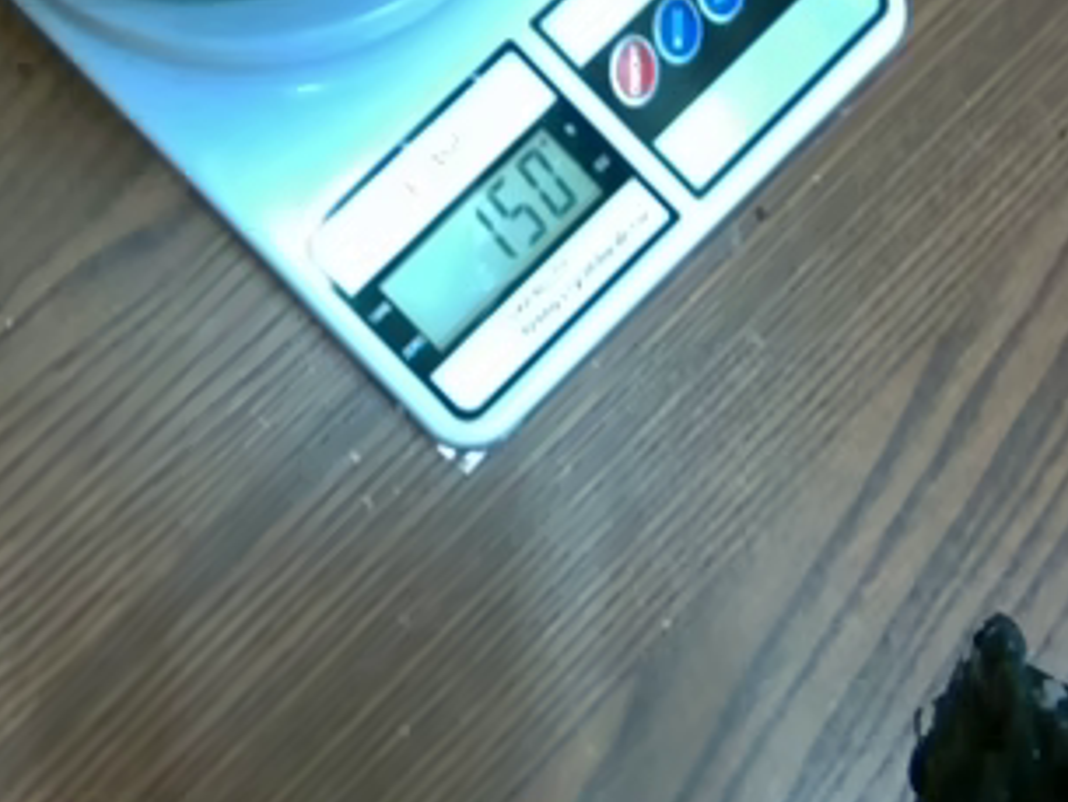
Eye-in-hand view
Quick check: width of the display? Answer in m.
Approx. 0.020 m
